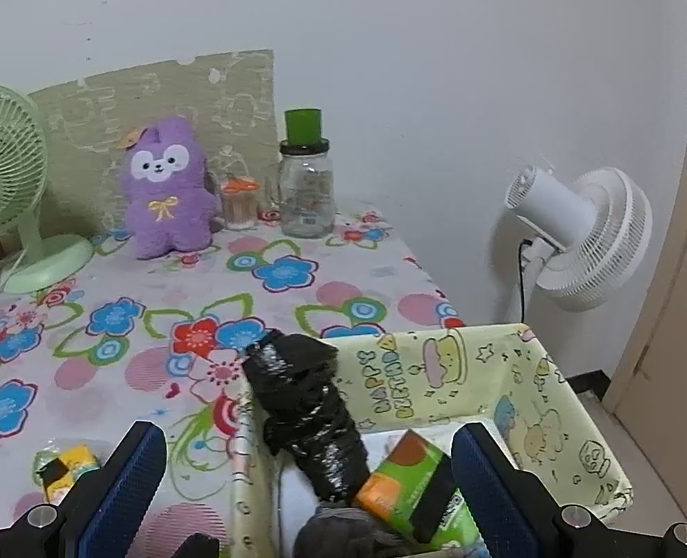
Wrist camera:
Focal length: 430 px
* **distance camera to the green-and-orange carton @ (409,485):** 20.9 cm
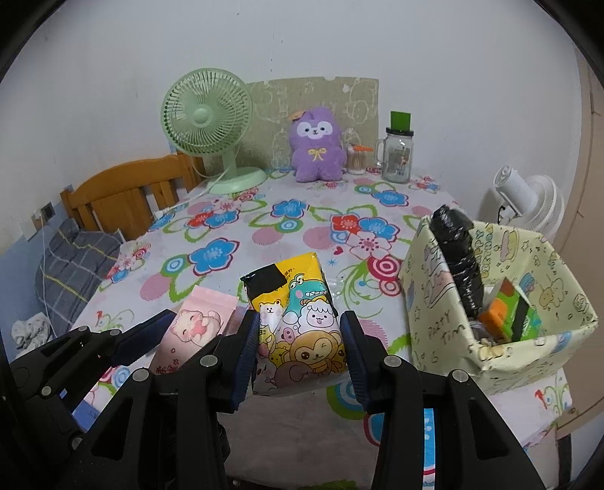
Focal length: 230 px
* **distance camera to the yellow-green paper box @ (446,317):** 12.8 cm
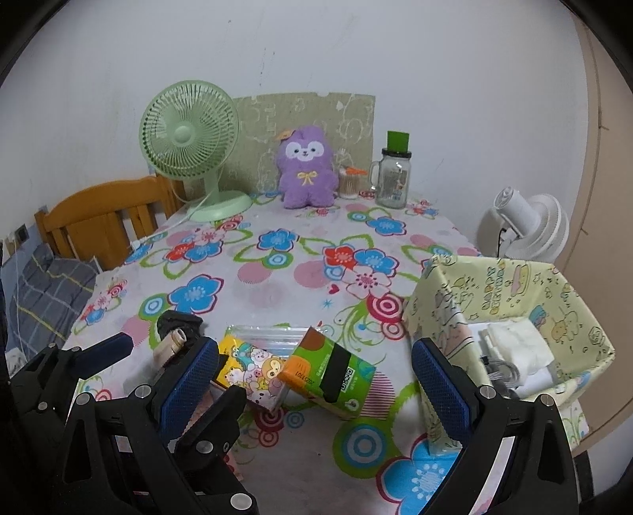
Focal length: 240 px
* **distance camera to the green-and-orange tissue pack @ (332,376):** 17.9 cm
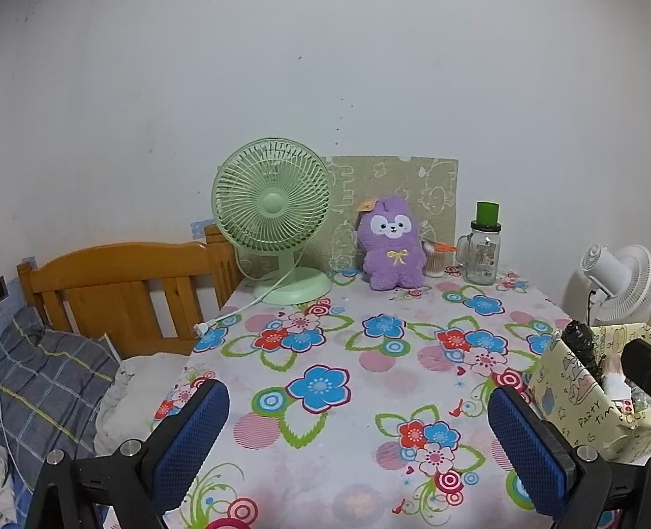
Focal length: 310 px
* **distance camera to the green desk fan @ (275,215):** 52.6 cm
